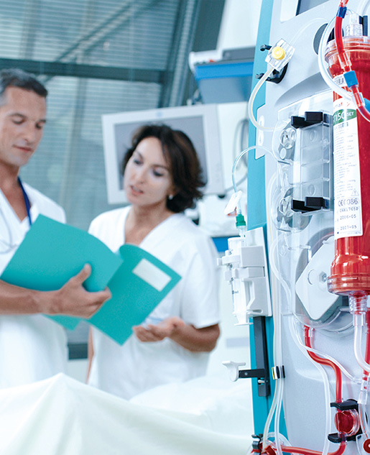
[request] The spot at pixel [366, 295] is how far from the camera? Give it in m. Digits only.
[reply] 1.10
[request] how far the woman with dark curly hair @ [179, 249] from the medical monitor @ [177, 120]
Give it in m. Digits only.
[reply] 0.45
[request] Compute the norm of the vector from the spot at pixel [143, 189] to the spot at pixel [156, 32]. Give it in m. Digits only.
[reply] 1.02
[request] What's the distance to the spot at pixel [156, 32] from the camera position? Give it in m. Digits only.
[reply] 2.92
[request] I want to know how far the spot at pixel [228, 135] is from the spot at pixel [366, 295]. Give it in m. Digits only.
[reply] 1.88
[request] Who is nearer to the camera, the spot at pixel [143, 189] or the spot at pixel [228, 135]?
[reply] spot at pixel [143, 189]
[request] I'd like the distance from the camera to the woman with dark curly hair @ [179, 249]. Give it in m. Digits only.
[reply] 2.10
